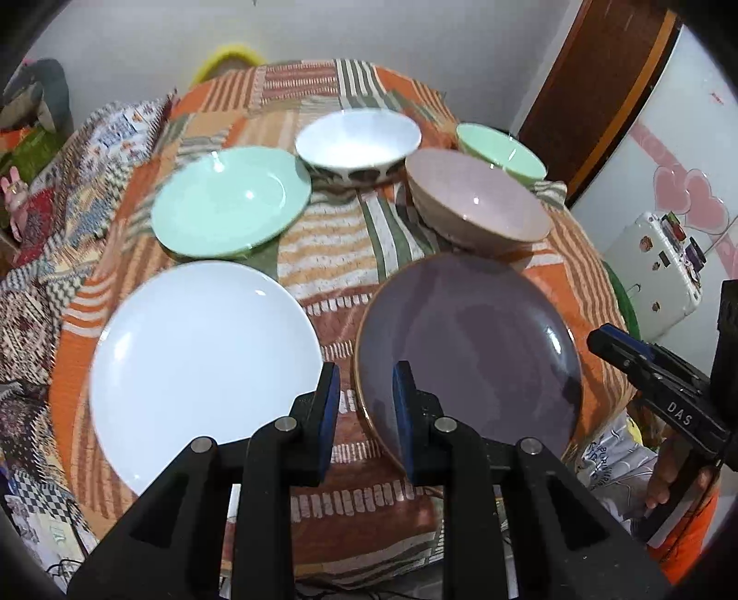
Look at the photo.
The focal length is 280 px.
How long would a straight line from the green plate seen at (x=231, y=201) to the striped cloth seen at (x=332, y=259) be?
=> 148 millimeters
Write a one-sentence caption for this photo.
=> Plates and bowls in several colours are laid out on a striped cloth in front of a black gripper.
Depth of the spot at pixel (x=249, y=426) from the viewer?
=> 161 millimeters
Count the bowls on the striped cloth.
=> Three bowls
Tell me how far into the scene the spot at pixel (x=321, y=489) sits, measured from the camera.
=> 142 millimeters
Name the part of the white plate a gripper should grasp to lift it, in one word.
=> Rim
